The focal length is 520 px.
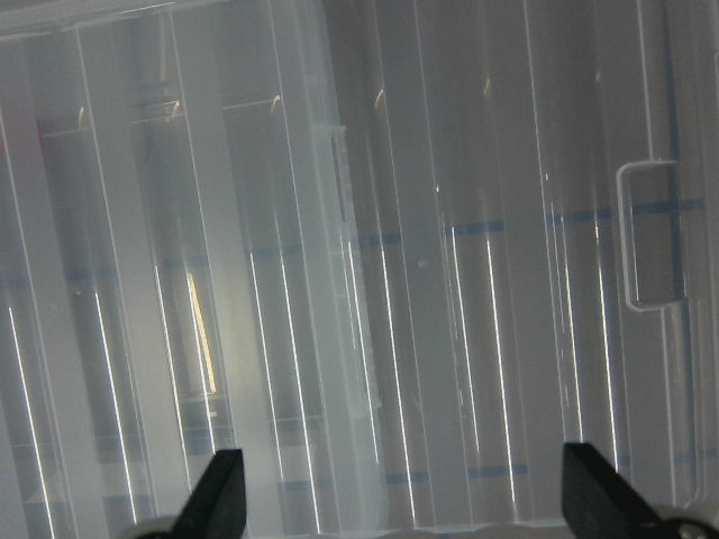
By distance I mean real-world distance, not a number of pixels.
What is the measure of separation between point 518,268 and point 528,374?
0.10 m

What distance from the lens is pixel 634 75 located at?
462mm

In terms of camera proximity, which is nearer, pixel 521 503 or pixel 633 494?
pixel 633 494

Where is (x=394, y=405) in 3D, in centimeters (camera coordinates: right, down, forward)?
(3.2, 13.3, 51.0)

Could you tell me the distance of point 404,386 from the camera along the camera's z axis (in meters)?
0.51

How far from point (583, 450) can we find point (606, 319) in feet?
1.27

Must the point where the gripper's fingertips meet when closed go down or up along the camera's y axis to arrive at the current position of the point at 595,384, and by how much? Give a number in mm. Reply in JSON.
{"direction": "down", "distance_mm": 51}

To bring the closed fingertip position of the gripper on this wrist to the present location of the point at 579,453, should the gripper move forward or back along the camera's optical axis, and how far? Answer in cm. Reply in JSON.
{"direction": "back", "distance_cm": 2.4}

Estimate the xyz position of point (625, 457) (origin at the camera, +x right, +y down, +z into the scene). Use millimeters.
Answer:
(252, 180, 499)

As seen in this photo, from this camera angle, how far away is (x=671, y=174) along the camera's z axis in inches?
18.45

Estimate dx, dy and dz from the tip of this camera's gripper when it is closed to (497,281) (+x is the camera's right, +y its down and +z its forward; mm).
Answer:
(115, -47, 330)

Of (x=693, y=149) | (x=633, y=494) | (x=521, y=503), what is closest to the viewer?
(x=633, y=494)

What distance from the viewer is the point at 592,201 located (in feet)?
1.56

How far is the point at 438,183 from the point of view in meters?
0.48

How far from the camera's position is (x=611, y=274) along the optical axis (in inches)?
18.97

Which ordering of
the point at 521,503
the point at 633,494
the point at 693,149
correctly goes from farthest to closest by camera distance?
the point at 521,503 → the point at 693,149 → the point at 633,494

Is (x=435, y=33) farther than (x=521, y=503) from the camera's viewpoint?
No

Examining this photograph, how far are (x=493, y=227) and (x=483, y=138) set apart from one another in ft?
0.27

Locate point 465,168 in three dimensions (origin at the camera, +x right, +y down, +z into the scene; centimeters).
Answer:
(9.6, -9.3, 48.1)

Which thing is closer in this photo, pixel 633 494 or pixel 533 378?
pixel 633 494

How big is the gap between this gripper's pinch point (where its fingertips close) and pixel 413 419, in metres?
0.36

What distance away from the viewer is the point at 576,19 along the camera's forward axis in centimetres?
46.1

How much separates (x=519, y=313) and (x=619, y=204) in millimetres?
133

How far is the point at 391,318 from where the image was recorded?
0.50 m

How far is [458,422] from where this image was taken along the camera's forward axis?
507 millimetres

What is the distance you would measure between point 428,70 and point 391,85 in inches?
1.42

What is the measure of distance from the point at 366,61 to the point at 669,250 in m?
0.33
